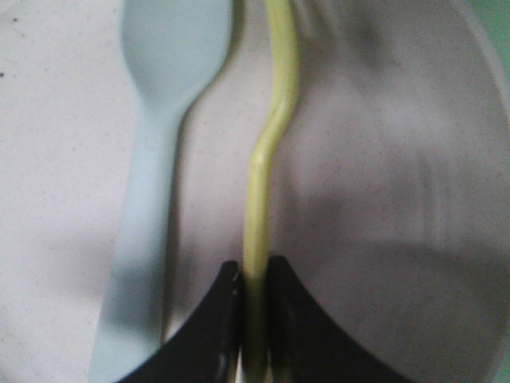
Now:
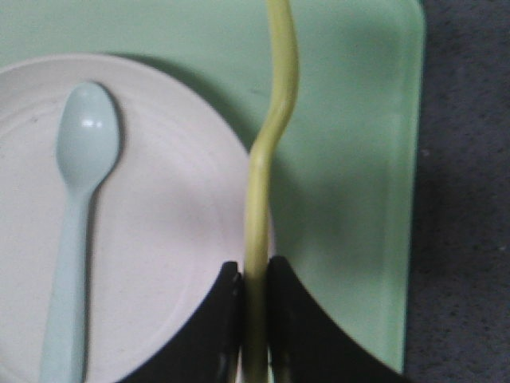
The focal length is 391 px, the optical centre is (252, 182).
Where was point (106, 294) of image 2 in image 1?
[195, 279]
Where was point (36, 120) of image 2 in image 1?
out of view
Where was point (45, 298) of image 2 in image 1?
[96, 275]
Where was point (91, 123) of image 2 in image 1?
out of view
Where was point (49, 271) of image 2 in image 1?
[103, 234]
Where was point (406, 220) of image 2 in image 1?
out of view
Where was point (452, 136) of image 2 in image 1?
out of view
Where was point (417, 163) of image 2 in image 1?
out of view
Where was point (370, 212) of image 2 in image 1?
out of view
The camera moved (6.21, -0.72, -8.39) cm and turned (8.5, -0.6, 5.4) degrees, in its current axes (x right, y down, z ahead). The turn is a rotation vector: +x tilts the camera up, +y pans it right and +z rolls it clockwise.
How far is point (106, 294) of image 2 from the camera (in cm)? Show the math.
Same point in image 1: (195, 279)
Lens distortion: small
Corrected for the turn = (195, 279) rotated by (-8.5, 0.6, -5.4) degrees = (209, 348)
Disparity in x = 209 - 106 = 103 px
Pixels from centre = 209 - 252 = -43 px
Depth = (focal length · move right - pixels from centre · move ahead) / disparity = (391 · 6.21 - (-43) · (-8.39)) / 103 = (2428.11 - 360.77) / 103 = 2067.34 / 103 = 20.1 cm
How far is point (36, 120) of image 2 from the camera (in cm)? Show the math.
Same point in image 1: out of view, so can't triangulate
Depth ≈ 20.8 cm
